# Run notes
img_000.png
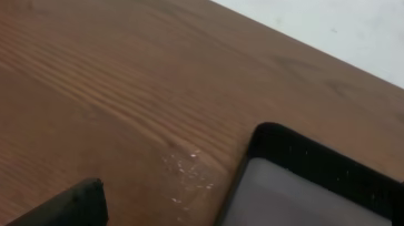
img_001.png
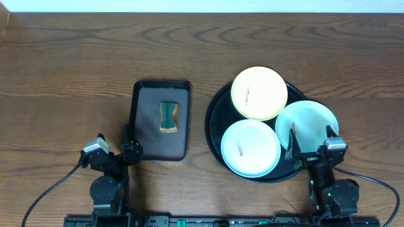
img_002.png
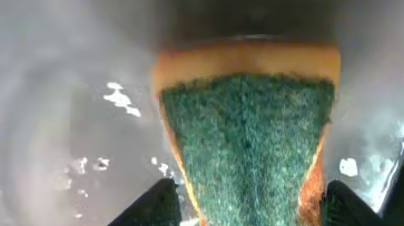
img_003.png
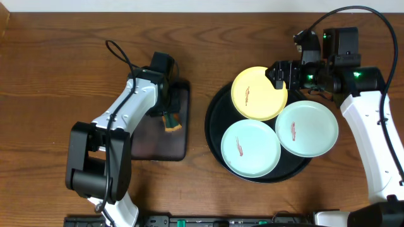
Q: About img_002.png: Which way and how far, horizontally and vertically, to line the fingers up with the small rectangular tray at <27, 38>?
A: left 7.1 cm; up 3.1 cm
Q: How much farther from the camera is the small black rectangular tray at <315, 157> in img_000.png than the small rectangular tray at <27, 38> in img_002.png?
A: 23.2 cm
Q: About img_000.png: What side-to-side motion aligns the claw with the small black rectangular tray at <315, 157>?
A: right 6.2 cm
